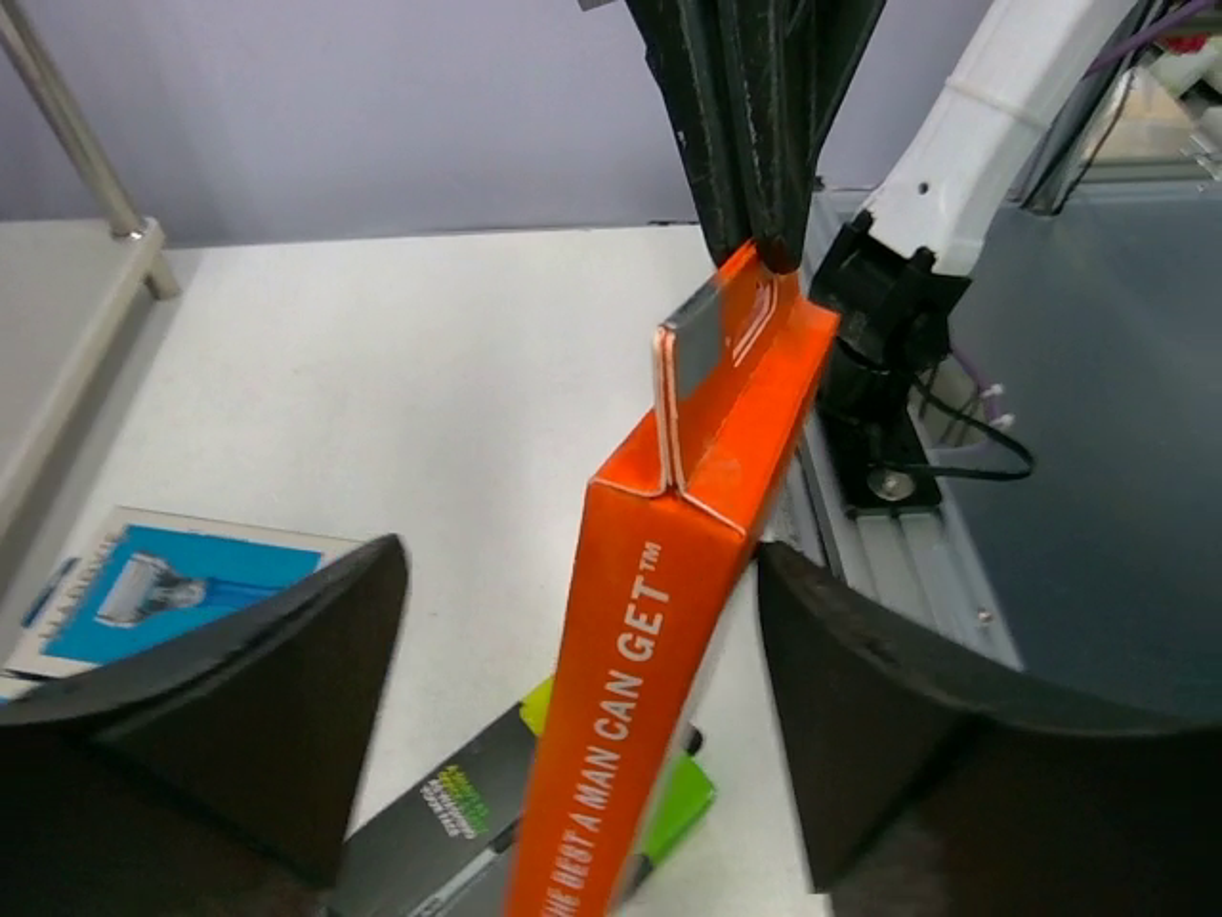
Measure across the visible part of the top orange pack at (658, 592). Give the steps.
Actual size ≈ 2.3 cm
Edges: (576, 559), (718, 616)
Size in pixels = √((718 − 576)² + (616 − 559)²) = 153 px
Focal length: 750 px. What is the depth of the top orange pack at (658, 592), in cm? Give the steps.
Depth = focal length × actual size / size in pixels = 750 × 2.3 / 153 = 11.3 cm
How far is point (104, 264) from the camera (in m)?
0.591
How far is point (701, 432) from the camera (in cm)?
11.3
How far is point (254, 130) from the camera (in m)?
0.696
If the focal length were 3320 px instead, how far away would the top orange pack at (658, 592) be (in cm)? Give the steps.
Depth = focal length × actual size / size in pixels = 3320 × 2.3 / 153 = 49.9 cm
